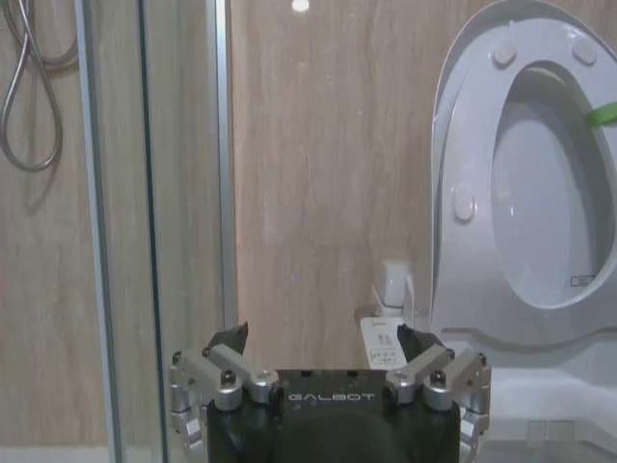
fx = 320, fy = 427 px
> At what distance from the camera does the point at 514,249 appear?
56.6 cm
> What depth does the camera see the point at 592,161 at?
52.4 cm
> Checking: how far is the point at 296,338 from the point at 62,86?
81.4 cm
